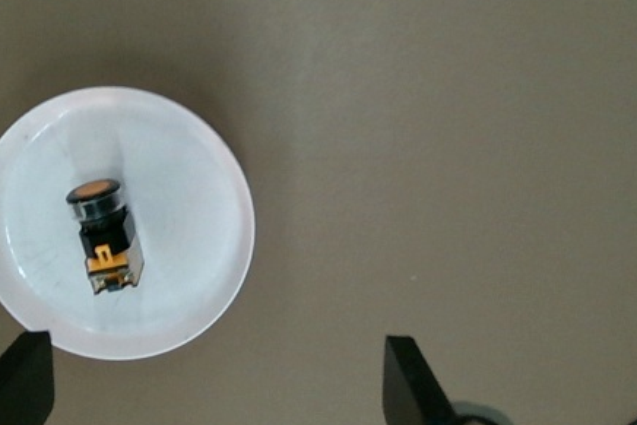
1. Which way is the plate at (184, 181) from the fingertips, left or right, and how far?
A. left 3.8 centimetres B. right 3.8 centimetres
A.
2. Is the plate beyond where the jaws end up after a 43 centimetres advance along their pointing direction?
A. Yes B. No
B.
